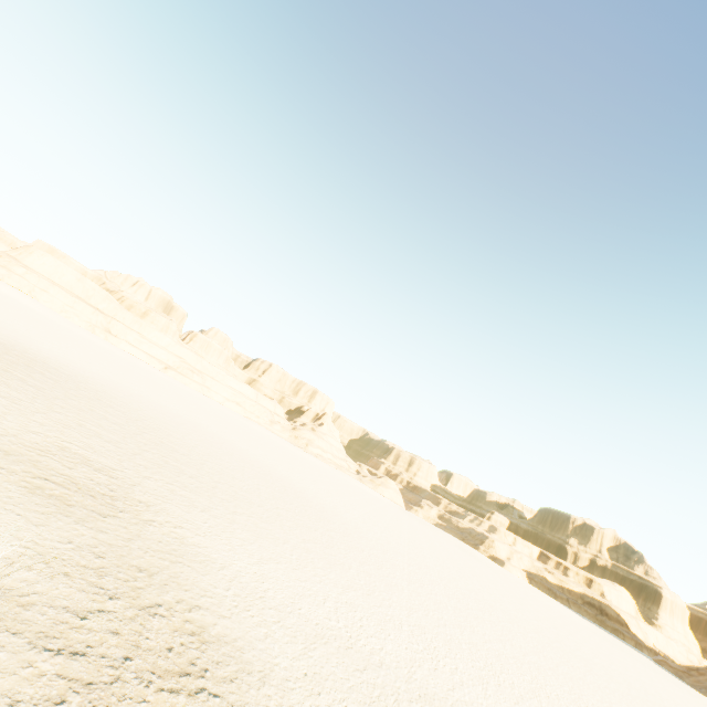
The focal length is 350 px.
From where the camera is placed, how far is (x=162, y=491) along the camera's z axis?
12523 mm

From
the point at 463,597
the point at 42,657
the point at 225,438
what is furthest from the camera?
the point at 225,438

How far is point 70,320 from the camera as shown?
7112 centimetres

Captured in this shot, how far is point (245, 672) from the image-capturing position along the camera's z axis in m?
6.35

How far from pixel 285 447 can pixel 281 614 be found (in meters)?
65.5

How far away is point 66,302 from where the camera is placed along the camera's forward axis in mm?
72188

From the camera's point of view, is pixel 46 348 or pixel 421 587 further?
pixel 46 348

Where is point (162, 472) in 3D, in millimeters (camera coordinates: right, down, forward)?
(-7821, 4874, 14508)

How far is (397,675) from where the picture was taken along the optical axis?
9.19 meters

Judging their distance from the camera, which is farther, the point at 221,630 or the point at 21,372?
the point at 21,372

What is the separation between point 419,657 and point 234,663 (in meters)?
7.28

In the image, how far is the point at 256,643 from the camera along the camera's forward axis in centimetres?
730

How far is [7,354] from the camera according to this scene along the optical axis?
1914 cm

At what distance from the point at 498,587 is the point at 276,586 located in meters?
43.3

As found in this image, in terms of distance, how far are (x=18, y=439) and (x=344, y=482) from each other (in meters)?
64.9

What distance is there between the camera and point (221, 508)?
558 inches

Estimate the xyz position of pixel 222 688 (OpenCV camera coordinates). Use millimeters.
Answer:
(-2118, 5424, 5719)

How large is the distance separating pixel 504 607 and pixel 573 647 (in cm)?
645

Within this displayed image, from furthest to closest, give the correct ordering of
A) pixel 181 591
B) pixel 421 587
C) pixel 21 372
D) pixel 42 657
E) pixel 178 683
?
pixel 421 587
pixel 21 372
pixel 181 591
pixel 178 683
pixel 42 657

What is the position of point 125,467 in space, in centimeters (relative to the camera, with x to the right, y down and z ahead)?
(-818, 410, 1267)

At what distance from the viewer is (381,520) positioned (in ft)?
136

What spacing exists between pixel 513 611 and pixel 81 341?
59.5m

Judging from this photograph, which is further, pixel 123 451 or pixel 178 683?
pixel 123 451
